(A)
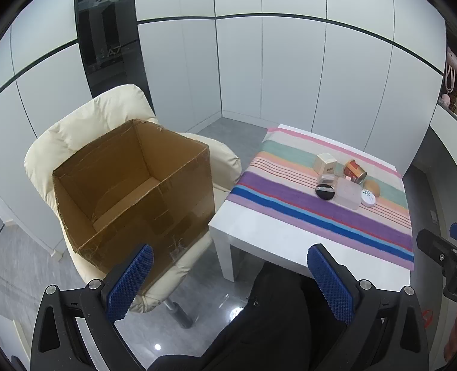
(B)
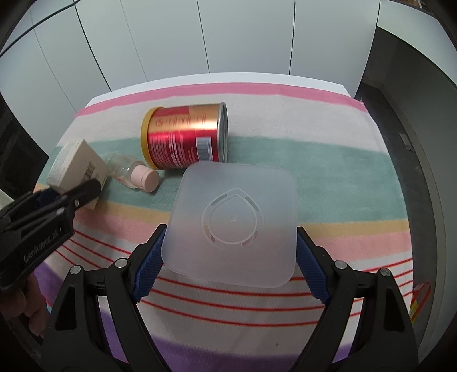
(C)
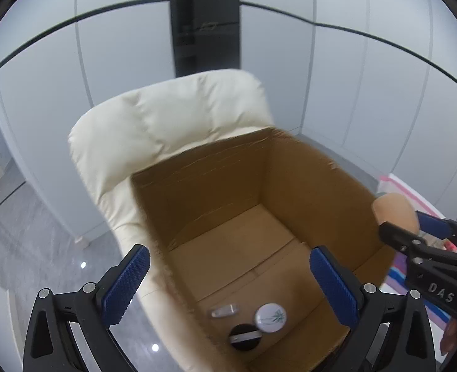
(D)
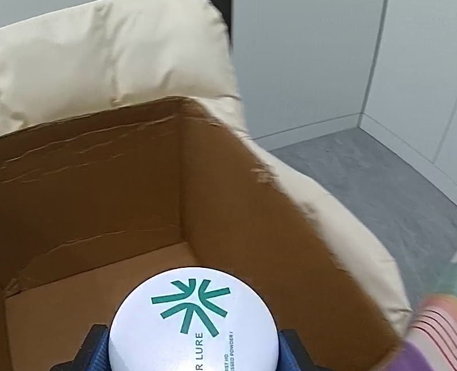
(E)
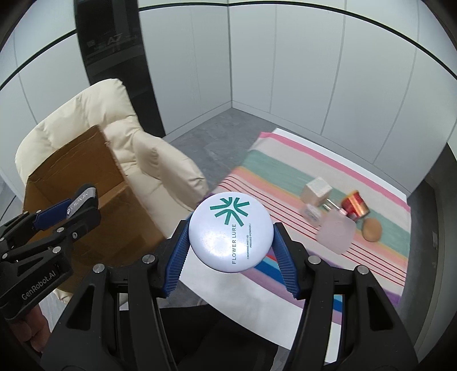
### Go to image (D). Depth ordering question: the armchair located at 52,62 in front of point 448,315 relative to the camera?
No

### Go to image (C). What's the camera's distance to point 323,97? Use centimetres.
127.9

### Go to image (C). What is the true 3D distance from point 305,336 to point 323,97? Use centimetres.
157.1

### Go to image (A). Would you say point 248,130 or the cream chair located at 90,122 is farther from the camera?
point 248,130

